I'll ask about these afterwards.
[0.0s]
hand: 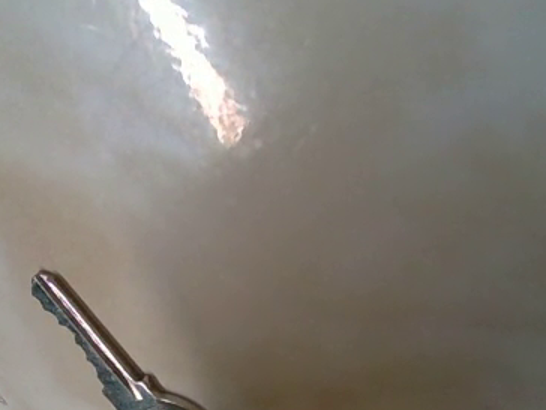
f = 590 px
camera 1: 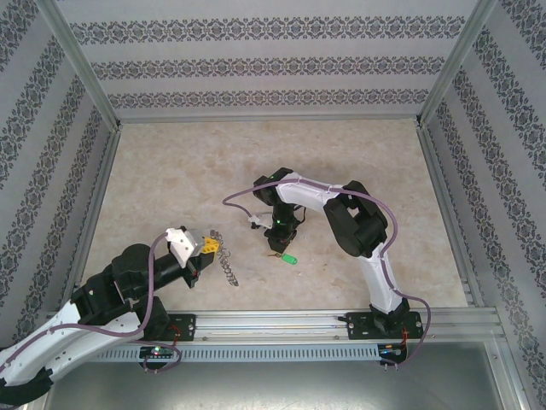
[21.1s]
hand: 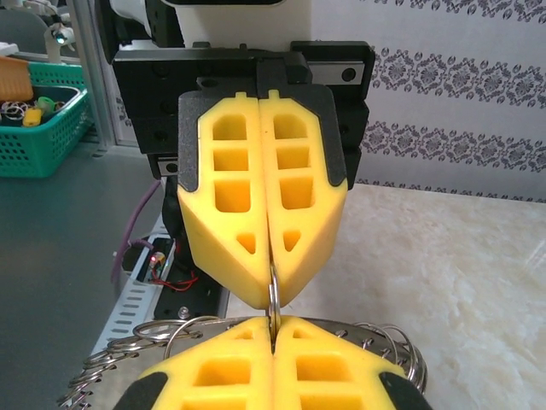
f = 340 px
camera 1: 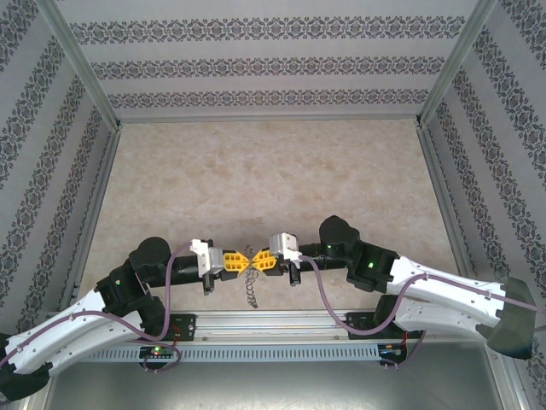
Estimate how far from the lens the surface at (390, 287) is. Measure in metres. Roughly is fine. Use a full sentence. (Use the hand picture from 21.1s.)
The z-distance from the camera to the surface at (390, 287) is 0.46 m.

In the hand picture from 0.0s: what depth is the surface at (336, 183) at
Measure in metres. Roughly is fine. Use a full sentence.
From the lens, the surface at (336, 183) is about 0.06 m away.

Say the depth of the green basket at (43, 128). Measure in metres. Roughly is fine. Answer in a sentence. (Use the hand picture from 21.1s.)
The camera's distance to the green basket at (43, 128) comes out to 0.50 m.

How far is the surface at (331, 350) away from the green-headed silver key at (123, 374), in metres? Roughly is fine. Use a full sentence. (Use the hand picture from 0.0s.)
Taking depth into account, the surface at (331, 350) and the green-headed silver key at (123, 374) are 0.03 m apart.

